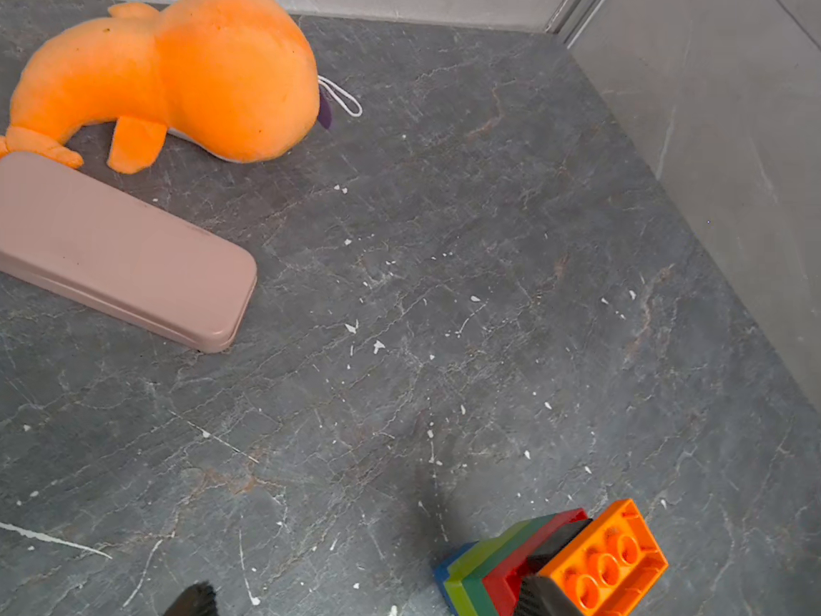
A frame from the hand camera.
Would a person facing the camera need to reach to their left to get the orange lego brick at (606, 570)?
yes
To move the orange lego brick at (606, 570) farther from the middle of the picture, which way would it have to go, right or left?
right
